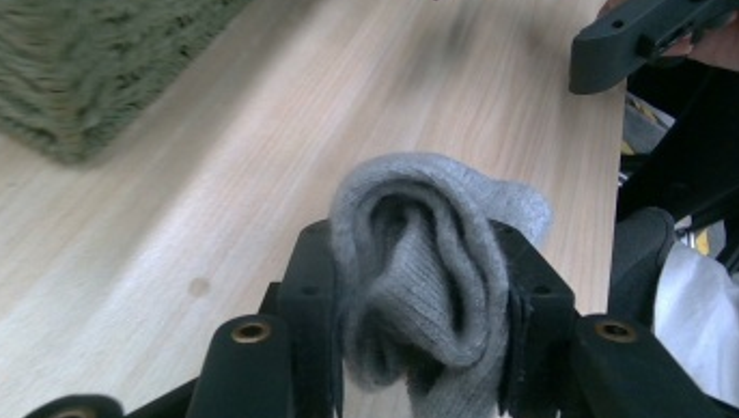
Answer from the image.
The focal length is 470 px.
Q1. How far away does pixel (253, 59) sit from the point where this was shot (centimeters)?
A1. 19.3 centimeters

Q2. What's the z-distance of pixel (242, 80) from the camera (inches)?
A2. 7.3 inches

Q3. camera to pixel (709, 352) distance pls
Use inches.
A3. 9.9 inches

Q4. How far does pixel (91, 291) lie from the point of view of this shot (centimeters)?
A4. 13.1 centimeters

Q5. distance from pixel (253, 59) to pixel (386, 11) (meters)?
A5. 0.083 meters

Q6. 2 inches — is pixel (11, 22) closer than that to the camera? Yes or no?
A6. no

